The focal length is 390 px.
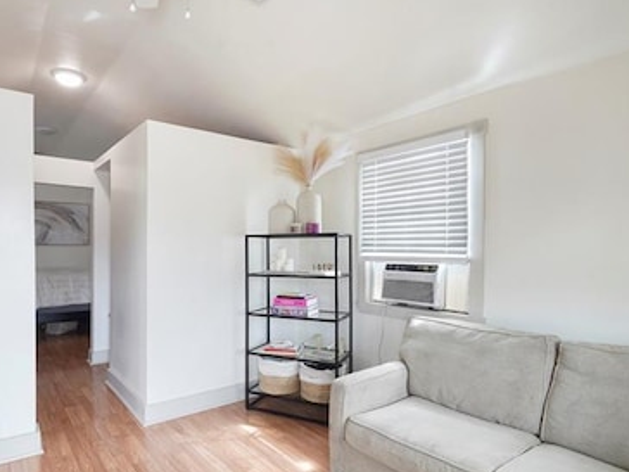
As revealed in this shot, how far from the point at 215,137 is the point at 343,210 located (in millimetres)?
1227

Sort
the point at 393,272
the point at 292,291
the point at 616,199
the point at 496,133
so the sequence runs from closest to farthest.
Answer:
1. the point at 616,199
2. the point at 496,133
3. the point at 393,272
4. the point at 292,291

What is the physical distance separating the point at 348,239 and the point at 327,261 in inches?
11.4

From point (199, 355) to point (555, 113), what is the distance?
282 centimetres

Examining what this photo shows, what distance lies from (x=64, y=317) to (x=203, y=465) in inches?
151

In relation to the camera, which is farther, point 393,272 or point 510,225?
point 393,272

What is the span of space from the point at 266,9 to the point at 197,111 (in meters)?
1.49

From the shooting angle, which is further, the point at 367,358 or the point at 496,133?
the point at 367,358

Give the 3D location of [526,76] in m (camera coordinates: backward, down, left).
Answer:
(-2.34, -0.90, -1.17)

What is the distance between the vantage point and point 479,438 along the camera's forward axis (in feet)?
5.78

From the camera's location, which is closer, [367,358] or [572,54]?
[572,54]

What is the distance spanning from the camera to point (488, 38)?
2213 millimetres

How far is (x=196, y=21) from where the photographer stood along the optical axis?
8.10 feet

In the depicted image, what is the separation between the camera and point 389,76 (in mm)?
2655

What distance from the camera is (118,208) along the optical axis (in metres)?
3.25

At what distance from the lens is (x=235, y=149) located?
3.21 meters

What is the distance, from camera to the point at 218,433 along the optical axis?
2.60 m

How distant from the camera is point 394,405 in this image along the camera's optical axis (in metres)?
2.12

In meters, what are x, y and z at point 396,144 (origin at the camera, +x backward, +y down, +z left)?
(-2.95, -0.68, -0.58)

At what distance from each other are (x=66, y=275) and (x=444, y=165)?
510 cm

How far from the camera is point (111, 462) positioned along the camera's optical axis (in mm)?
2164

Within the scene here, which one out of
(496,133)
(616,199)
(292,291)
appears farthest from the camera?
(292,291)

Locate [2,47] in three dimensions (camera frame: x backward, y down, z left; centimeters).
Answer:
(-258, -136, 227)
